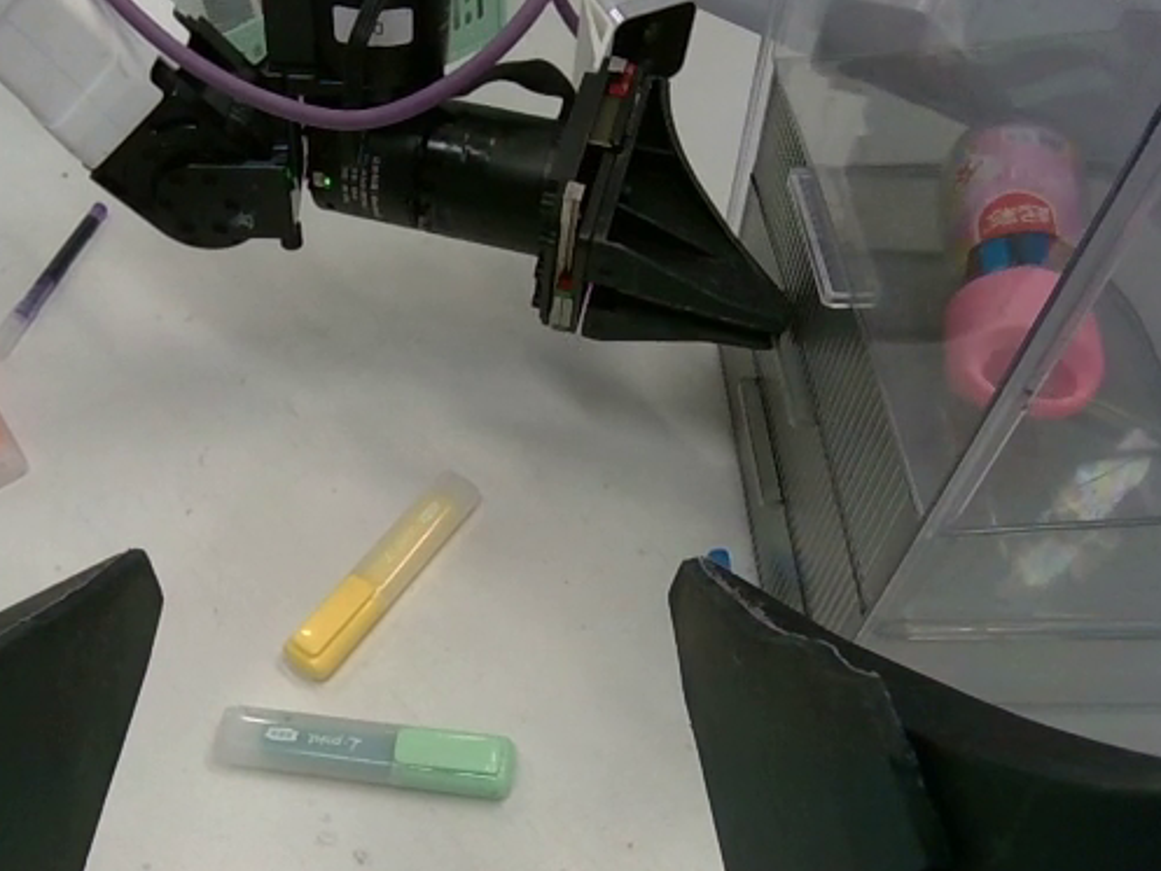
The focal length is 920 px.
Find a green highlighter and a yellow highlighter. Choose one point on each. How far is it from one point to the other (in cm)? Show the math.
Green highlighter: pixel (463, 764), depth ≈ 34.8 cm
Yellow highlighter: pixel (323, 643), depth ≈ 37.9 cm
Gap across the image ≈ 7.1 cm
Depth gap = 37.9 - 34.8 = 3.1 cm
Total distance = √(gap across the image² + depth gap²) = √(7.1² + 3.1²) = 7.7 cm
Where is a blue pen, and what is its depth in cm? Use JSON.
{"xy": [47, 281], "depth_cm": 56.4}
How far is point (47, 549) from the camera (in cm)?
43.8
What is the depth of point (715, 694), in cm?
12.8
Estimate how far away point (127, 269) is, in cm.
57.0
